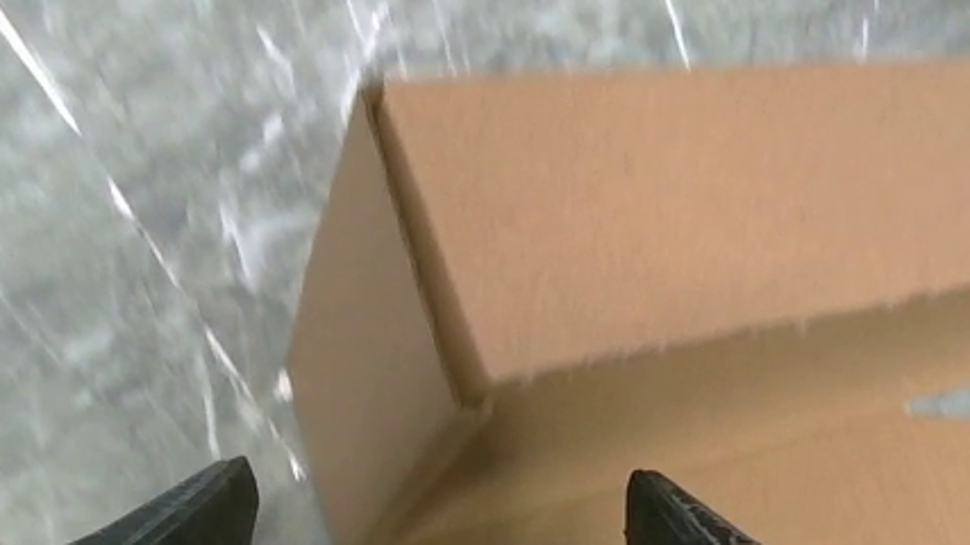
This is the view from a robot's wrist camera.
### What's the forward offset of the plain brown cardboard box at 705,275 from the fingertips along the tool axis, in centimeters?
1.0 cm in the pointing direction.

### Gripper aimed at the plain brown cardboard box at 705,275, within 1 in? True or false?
false

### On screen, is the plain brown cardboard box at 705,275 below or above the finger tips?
The plain brown cardboard box at 705,275 appears above the finger tips in the picture.

